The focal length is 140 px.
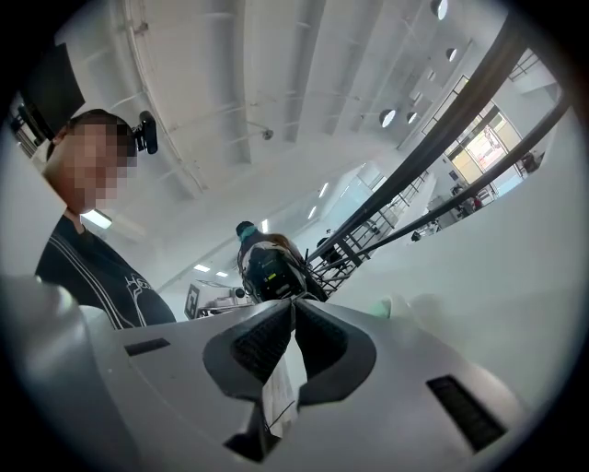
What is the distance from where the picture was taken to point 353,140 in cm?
514.4

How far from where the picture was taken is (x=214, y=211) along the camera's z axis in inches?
126.30

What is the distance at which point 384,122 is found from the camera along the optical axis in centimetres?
286.9

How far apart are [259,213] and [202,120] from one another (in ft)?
8.116

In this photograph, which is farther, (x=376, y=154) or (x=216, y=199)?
(x=376, y=154)

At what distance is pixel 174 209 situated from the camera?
2.875m

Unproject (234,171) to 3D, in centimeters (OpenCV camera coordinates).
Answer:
(-170.1, -174.4, 353.4)

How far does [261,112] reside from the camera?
271.4 centimetres

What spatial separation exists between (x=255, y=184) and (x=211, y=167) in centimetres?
124.4

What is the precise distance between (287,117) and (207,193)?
3090 mm

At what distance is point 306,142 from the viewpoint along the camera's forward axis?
445.3 centimetres

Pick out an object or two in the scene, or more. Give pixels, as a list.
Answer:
- soap (382, 309)

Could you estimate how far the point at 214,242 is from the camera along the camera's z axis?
3.057m

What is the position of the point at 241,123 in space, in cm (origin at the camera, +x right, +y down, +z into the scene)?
(-120.8, -251.8, 254.8)

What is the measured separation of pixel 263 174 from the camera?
3781mm

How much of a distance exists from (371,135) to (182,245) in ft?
29.048

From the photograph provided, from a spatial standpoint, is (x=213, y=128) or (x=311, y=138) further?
(x=311, y=138)

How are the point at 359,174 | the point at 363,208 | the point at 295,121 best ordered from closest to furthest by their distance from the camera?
the point at 363,208 → the point at 295,121 → the point at 359,174
